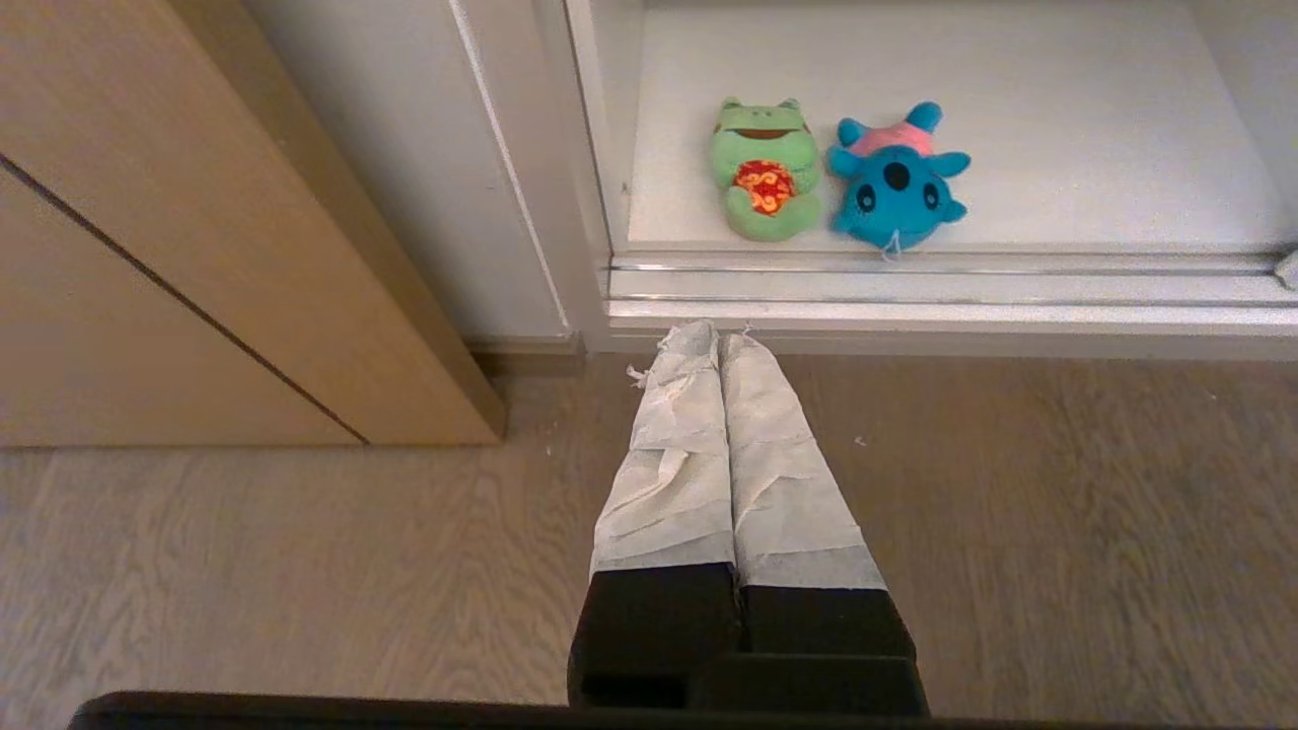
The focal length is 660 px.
Does a 3 inches opening suffice to grasp the green frog plush across its width?
a: No
b: Yes
a
Guess how far the green frog plush is from the lens.
a: 20.4 inches
b: 29.4 inches
b
Estimate depth: the wooden panel.
a: 25.8 inches
b: 16.6 inches
c: 40.2 inches
d: 10.7 inches
b
